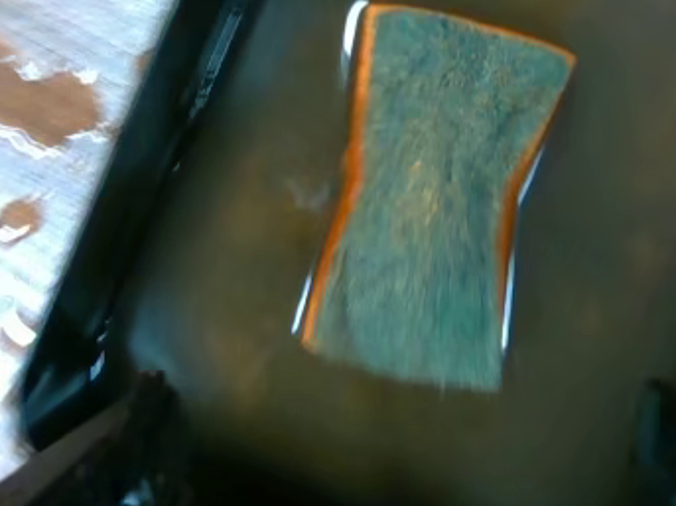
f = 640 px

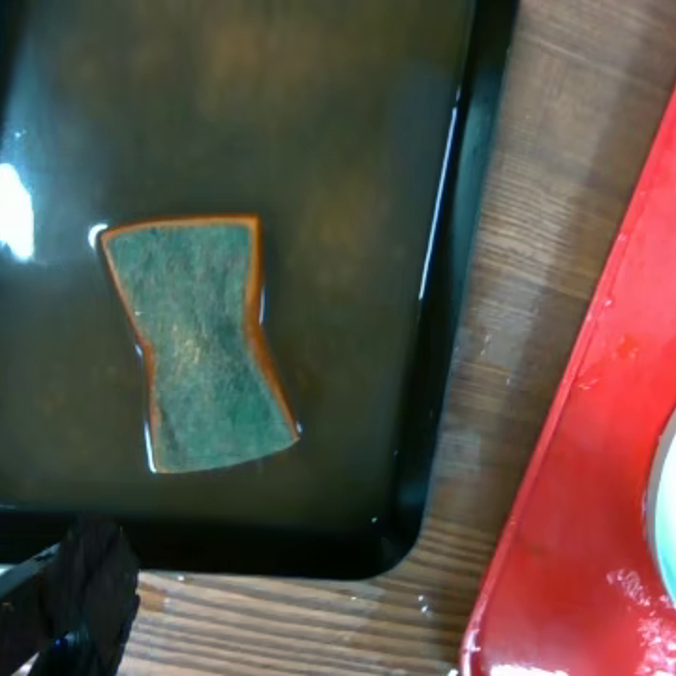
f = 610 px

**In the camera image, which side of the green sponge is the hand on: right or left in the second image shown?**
Right.

